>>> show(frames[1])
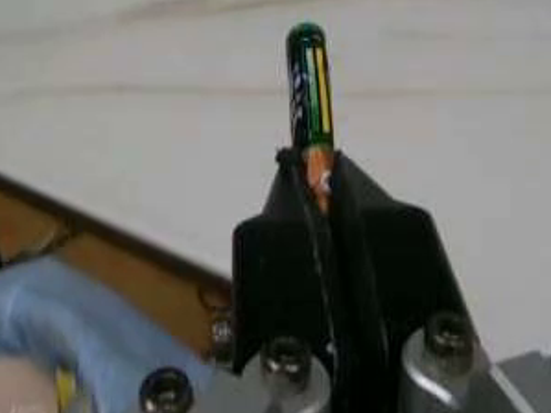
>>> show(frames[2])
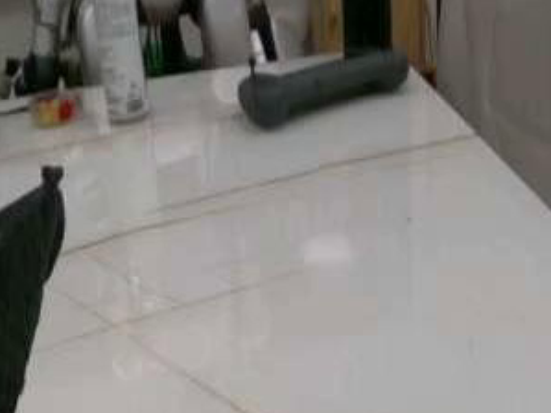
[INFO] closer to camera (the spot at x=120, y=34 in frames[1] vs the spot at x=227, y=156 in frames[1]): spot at x=227, y=156 in frames[1]
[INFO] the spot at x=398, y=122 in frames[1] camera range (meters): 0.34
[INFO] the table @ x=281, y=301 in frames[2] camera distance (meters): 0.40
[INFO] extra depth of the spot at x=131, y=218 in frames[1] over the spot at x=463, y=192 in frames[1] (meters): 0.05
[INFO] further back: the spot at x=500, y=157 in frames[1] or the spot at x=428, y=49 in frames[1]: spot at x=428, y=49 in frames[1]
